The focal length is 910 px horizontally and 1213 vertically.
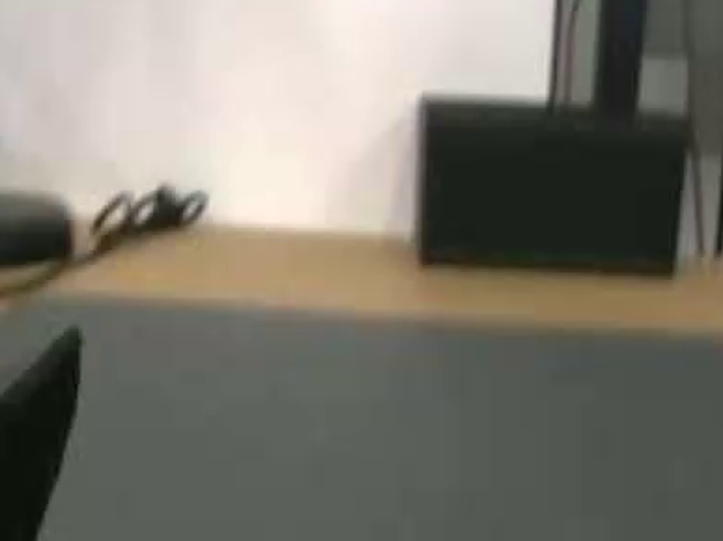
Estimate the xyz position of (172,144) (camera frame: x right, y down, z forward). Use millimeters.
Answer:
(-176, -88, 856)

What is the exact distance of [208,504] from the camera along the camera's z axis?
0.309 m

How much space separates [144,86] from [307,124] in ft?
0.502

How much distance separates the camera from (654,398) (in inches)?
17.23

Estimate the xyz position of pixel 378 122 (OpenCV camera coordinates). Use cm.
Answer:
(1.5, -10.1, 84.0)

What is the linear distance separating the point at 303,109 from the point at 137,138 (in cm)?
15.8

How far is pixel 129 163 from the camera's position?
860 mm

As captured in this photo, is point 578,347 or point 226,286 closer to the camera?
point 578,347

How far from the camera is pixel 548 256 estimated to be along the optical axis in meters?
0.718

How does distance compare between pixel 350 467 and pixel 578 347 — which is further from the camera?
pixel 578 347

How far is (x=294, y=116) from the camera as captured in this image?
844 mm

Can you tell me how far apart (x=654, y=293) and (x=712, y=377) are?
0.649ft

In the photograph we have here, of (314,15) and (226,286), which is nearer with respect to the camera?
(226,286)

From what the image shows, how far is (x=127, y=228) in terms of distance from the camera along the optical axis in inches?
29.91

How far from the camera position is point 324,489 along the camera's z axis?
325mm

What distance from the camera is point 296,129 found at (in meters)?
0.846

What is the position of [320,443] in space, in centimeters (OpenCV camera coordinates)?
(-1.7, 5.3, 36.6)

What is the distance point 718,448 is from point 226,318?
0.930ft

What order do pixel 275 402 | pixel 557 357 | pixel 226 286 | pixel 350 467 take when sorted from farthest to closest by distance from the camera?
1. pixel 226 286
2. pixel 557 357
3. pixel 275 402
4. pixel 350 467

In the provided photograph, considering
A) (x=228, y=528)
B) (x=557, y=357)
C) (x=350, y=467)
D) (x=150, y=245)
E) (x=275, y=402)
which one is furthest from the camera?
(x=150, y=245)

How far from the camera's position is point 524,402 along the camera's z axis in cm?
42.3

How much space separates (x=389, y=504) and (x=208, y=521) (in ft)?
0.212

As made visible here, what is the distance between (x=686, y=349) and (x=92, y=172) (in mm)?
567
